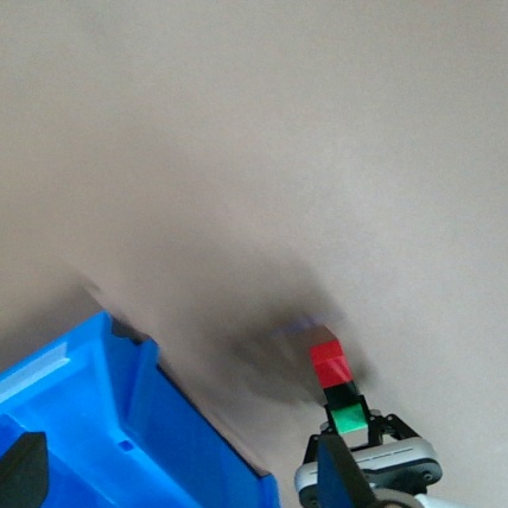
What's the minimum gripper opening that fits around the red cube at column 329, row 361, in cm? 3.3cm
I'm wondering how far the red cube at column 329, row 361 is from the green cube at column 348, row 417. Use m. 0.058m
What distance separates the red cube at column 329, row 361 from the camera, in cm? 46.8cm
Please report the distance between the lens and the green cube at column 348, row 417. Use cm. 46.1cm
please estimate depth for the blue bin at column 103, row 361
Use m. 0.399m
